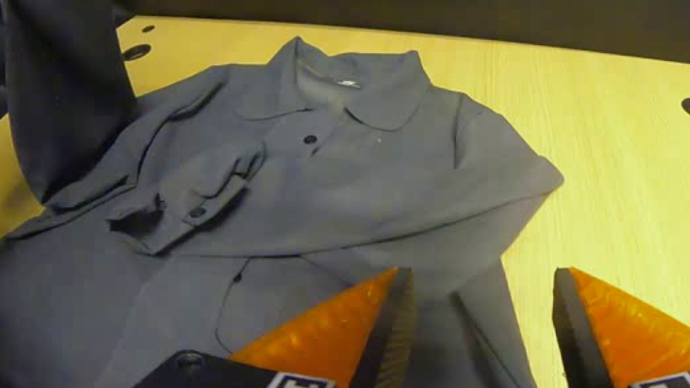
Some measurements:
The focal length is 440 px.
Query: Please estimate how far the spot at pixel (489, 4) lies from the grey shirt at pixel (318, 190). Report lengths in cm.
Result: approximately 36.8 cm
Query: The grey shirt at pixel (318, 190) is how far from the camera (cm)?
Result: approximately 35.7 cm
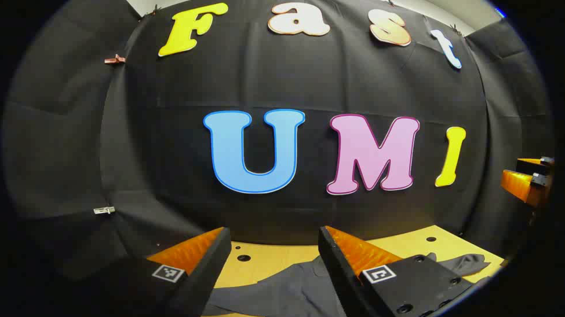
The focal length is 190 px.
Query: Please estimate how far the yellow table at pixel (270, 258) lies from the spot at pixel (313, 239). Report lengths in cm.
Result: approximately 19.7 cm
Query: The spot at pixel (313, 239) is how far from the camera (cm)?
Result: approximately 70.3 cm
